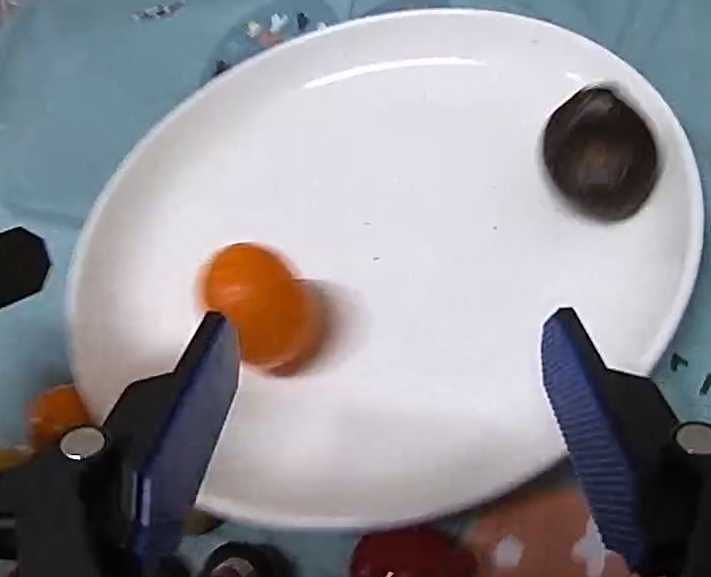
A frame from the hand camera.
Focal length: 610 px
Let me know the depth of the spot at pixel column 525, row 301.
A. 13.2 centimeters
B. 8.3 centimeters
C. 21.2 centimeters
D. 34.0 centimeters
C.

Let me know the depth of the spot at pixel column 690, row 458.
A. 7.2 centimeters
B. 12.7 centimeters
A.

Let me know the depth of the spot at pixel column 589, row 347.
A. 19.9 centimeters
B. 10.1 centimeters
B.

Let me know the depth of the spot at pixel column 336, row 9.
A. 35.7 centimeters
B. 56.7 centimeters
A.

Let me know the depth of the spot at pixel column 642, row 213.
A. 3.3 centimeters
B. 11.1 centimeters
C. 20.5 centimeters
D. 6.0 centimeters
C.

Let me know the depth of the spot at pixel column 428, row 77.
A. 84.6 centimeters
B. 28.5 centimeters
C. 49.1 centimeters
B.

